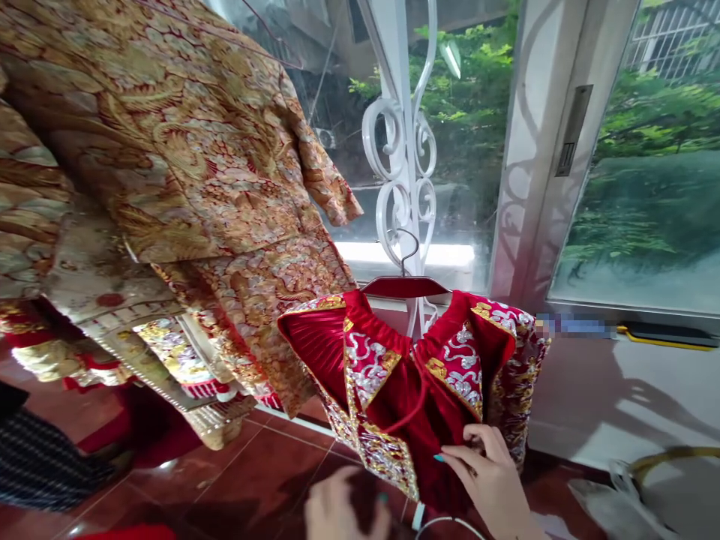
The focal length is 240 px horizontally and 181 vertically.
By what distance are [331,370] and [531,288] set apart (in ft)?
1.885

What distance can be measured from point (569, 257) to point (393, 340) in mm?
1940

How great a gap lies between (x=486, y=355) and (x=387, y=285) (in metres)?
0.228

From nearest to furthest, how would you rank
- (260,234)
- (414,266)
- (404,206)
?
(404,206) → (414,266) → (260,234)

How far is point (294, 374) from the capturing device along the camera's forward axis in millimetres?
638

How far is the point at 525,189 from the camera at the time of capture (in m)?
0.471

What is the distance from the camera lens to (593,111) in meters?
0.349

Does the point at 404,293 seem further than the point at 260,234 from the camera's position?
No

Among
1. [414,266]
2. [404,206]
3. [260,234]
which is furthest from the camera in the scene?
[260,234]

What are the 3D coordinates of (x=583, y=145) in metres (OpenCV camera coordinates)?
(0.417, -0.310, 0.381)

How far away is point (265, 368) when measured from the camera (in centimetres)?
54.4

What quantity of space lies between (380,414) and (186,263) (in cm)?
43.1

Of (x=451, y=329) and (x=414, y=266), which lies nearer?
(x=451, y=329)

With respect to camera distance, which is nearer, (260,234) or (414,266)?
(414,266)

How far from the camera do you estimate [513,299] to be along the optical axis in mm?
658

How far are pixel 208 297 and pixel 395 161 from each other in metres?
0.421

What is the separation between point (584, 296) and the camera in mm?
572

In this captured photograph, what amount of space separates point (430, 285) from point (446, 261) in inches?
43.47

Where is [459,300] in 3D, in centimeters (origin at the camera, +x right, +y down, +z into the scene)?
(14.1, 5.7, 32.3)

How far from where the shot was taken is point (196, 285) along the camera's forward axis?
44.7 cm

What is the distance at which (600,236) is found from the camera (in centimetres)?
174.0

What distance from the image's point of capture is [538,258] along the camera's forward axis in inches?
21.49

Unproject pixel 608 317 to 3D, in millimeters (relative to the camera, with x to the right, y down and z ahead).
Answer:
(738, 188, 604)
